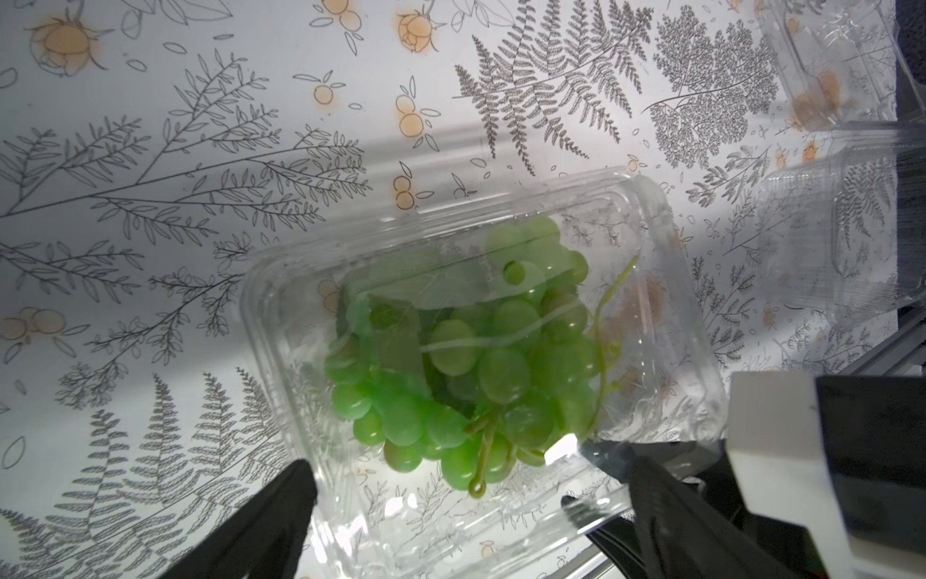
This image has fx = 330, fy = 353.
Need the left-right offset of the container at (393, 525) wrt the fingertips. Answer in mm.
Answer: It's 42 mm to the left.
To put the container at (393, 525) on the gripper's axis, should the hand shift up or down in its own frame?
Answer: You'd move down.
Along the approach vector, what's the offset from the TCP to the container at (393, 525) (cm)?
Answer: 4.6 cm ahead.
